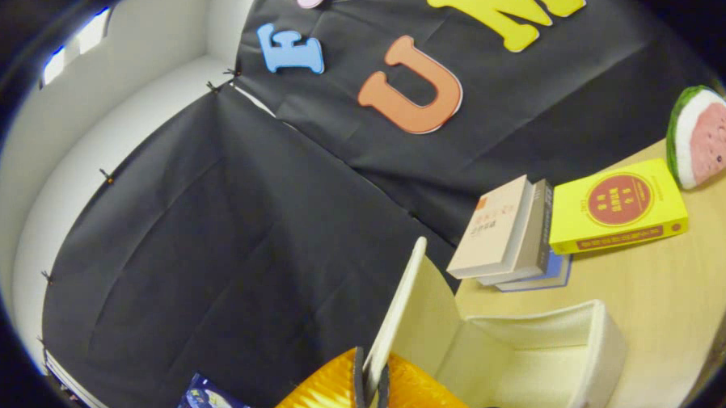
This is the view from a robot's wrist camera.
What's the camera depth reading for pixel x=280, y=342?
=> approx. 843mm
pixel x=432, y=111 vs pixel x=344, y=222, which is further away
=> pixel x=344, y=222
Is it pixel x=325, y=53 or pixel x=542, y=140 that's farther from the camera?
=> pixel x=325, y=53
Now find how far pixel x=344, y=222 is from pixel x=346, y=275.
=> approx. 244mm
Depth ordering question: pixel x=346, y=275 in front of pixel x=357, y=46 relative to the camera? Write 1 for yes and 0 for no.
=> 0
